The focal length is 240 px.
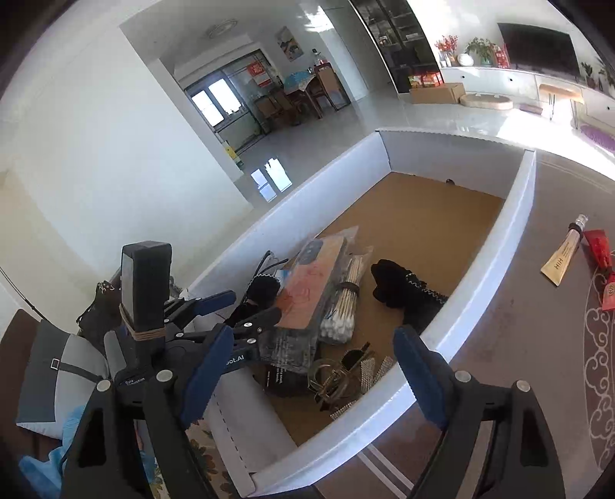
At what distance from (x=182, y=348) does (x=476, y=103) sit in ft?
9.25

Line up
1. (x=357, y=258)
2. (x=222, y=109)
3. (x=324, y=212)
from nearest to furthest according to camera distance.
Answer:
(x=357, y=258) → (x=324, y=212) → (x=222, y=109)

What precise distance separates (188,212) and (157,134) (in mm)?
720

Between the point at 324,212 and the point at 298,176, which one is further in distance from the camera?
the point at 298,176

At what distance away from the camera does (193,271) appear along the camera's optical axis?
1.96 metres

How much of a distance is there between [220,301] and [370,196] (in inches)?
12.92

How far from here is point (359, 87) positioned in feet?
11.57

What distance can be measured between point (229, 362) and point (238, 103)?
554.8cm

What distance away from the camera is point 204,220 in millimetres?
1847

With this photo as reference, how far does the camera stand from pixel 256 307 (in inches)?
11.21

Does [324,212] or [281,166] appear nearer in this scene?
[324,212]

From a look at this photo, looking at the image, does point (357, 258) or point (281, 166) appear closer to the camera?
point (357, 258)

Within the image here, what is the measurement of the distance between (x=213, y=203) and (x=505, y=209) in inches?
79.08

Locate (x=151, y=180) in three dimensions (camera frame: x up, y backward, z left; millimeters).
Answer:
(647, -1454, 1244)

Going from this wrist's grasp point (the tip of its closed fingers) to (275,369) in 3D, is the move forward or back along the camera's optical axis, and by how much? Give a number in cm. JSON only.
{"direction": "forward", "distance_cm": 10.7}

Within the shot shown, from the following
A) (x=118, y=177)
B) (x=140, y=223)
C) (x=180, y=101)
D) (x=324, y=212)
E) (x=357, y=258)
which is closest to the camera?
(x=357, y=258)

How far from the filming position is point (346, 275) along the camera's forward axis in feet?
0.95

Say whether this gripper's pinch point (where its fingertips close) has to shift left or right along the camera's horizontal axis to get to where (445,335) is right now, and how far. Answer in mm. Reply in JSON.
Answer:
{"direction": "right", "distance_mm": 84}

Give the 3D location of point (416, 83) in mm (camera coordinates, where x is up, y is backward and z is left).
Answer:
(2202, -2052, -1280)

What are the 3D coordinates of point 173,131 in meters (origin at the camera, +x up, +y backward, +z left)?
(1.027, -1.394, 1.073)

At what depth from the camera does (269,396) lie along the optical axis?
0.26 metres

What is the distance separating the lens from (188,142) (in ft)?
4.93

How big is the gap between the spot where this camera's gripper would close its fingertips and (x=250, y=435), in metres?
0.14

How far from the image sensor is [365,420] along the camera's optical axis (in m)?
0.12

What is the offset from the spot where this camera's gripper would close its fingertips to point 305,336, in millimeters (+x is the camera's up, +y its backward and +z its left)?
(-42, -116, 7)

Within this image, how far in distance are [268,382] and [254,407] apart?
36 mm

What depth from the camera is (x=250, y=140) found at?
15.203 feet
